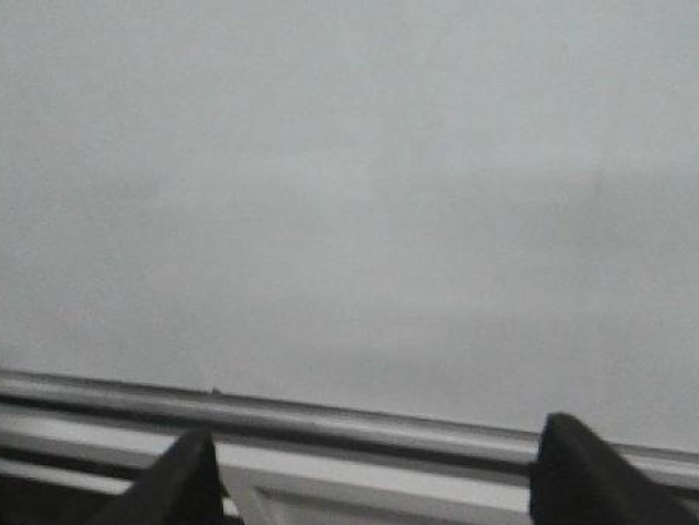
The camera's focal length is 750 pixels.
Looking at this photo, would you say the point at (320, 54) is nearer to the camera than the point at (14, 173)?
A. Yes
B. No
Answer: A. Yes
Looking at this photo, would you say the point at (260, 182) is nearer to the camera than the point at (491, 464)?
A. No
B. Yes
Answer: B. Yes
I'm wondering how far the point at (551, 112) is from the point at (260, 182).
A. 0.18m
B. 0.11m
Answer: B. 0.11m
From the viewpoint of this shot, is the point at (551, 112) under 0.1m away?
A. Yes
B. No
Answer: B. No
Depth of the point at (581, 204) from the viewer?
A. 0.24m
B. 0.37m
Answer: A. 0.24m
